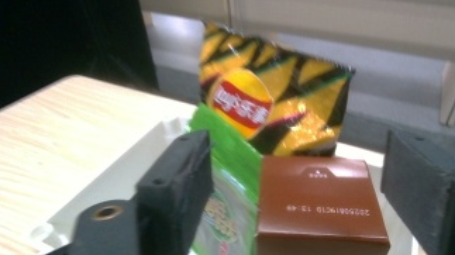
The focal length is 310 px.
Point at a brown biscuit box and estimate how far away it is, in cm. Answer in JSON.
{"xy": [323, 245], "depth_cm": 12.1}
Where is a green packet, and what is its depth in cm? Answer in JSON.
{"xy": [223, 241], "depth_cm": 26.1}
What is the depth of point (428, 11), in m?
1.287
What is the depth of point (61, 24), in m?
1.246
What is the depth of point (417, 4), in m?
1.286
